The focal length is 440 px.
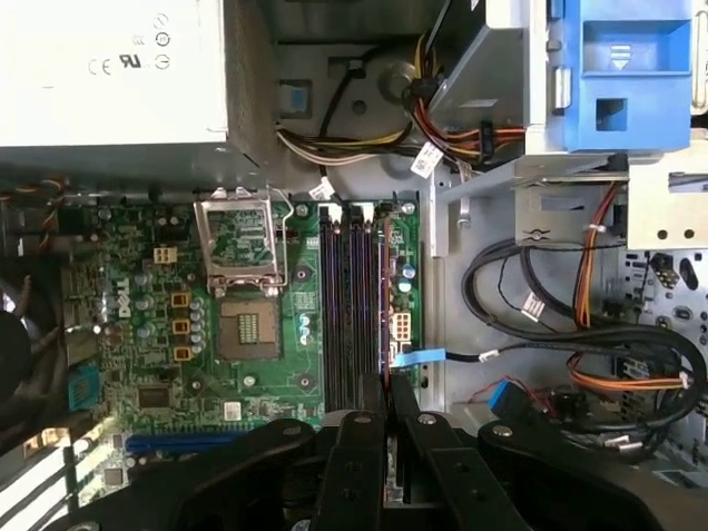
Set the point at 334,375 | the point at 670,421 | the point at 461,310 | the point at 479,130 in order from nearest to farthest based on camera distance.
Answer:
1. the point at 670,421
2. the point at 479,130
3. the point at 334,375
4. the point at 461,310

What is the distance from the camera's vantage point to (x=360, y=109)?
0.999 feet

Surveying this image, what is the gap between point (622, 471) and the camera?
89 millimetres

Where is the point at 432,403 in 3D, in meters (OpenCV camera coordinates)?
(0.058, 0.102, 0.322)

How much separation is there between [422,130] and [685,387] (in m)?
0.207

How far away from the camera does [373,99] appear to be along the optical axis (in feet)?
1.000

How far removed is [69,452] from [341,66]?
32.7 cm

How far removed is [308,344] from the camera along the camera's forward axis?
305 mm

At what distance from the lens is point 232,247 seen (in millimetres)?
298

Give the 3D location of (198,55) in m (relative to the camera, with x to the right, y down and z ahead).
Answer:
(-0.054, -0.073, 0.152)

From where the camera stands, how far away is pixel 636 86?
0.481 feet

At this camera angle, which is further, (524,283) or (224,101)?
(524,283)

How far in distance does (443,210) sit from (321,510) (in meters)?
0.252

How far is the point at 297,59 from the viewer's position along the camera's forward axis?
30.2 centimetres

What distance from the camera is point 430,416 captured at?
0.123 metres

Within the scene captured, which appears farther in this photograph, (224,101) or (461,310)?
(461,310)

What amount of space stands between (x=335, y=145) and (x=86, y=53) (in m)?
0.164

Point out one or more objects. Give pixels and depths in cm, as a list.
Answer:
- motherboard (166,334): 30.0 cm
